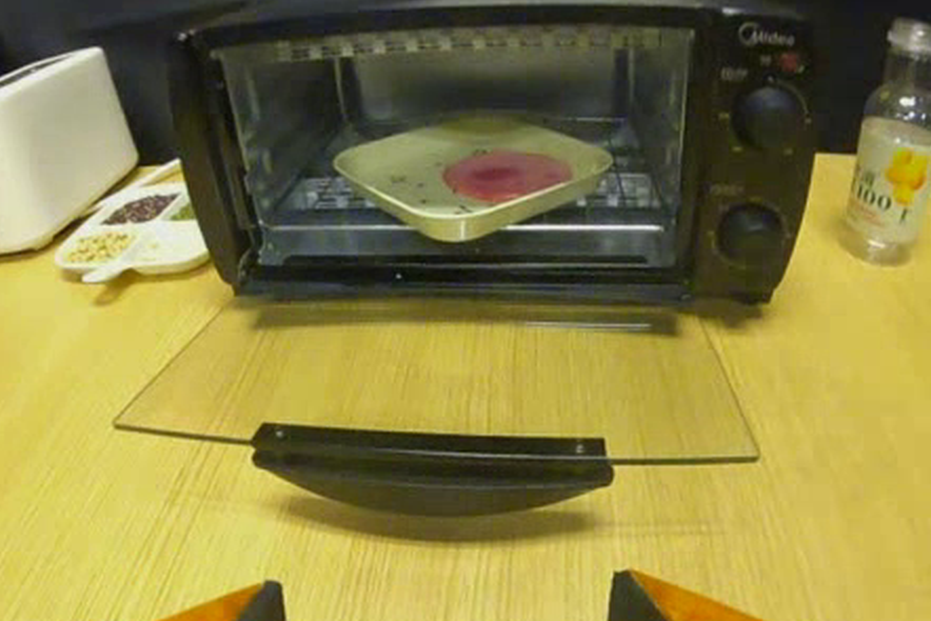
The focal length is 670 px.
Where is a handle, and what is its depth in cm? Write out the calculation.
Pixel: (380, 470)
Edge pixels: (256, 464), (610, 481)
Apparent size = √((610 − 256)² + (481 − 464)²) = 354 px
True size ≈ 13.3 cm
Depth = focal length × true size ÷ apparent size = 670 × 13.3 ÷ 354 = 25.2 cm
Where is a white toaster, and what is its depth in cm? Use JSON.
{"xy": [24, 144], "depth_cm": 45.6}
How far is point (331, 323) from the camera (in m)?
0.394
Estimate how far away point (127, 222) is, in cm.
51.0
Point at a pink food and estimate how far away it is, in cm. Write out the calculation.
Pixel: (491, 175)
Edge pixels: (443, 175), (569, 175)
Apparent size = 569 − 443 = 126 px
True size ≈ 7.7 cm
Depth = focal length × true size ÷ apparent size = 670 × 7.7 ÷ 126 = 40.9 cm
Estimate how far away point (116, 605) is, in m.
0.230
